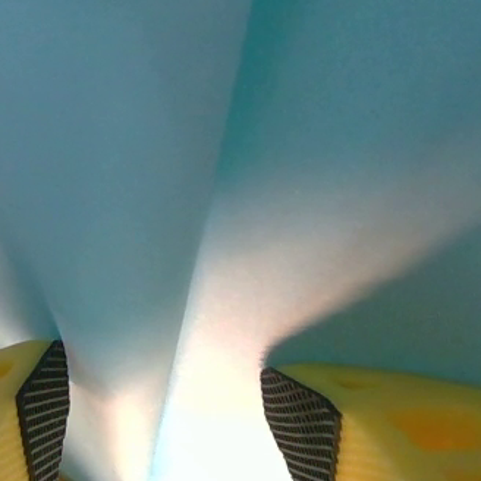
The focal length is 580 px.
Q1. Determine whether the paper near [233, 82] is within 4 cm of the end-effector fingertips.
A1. No

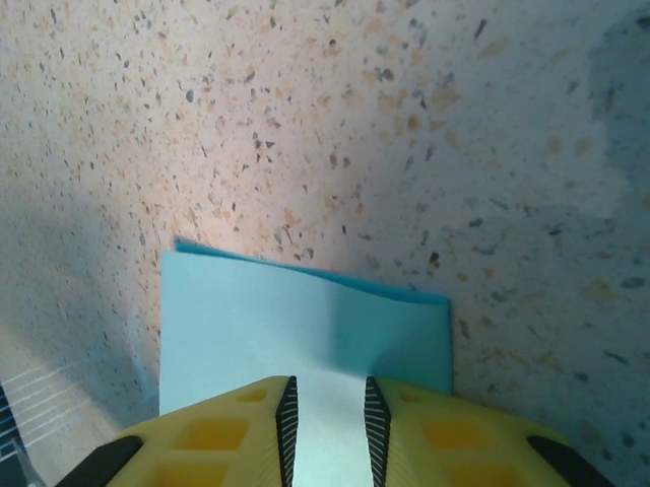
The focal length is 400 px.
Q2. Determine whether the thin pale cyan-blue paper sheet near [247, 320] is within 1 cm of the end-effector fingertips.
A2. No

